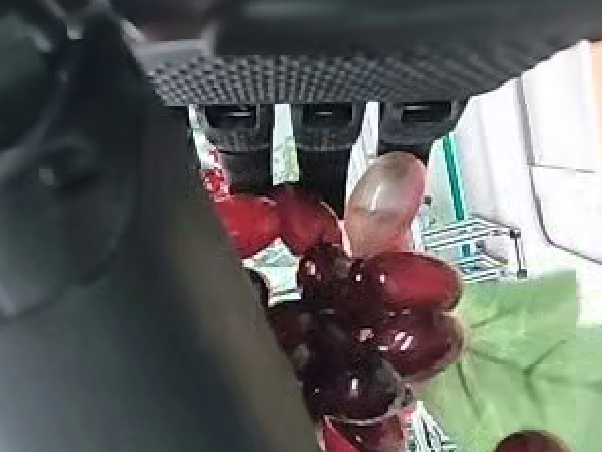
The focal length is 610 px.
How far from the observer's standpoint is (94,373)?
2.34 inches

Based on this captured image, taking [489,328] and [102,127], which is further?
[489,328]

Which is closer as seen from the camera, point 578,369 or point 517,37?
point 517,37

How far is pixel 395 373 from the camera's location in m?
0.132

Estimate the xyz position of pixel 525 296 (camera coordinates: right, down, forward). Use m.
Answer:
(0.066, 0.021, 0.187)

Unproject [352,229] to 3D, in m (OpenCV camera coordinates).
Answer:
(0.012, 0.001, 0.155)

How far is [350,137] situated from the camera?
0.135 m

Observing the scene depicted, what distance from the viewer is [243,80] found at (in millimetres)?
77

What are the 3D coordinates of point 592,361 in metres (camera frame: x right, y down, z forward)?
(0.079, 0.037, 0.172)

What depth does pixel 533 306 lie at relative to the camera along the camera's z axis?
0.185m

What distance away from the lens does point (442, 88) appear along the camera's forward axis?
0.083 meters

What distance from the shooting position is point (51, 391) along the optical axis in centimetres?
5.9

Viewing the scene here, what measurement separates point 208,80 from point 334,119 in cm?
5.3

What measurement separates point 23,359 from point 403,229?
4.37 inches

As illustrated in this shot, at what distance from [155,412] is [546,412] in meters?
0.134

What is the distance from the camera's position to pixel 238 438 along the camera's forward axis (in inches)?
2.73

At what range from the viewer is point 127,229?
59 mm

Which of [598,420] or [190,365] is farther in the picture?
[598,420]

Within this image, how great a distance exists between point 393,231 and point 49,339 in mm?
107

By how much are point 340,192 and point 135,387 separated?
0.331ft

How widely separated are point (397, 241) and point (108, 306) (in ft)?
0.344
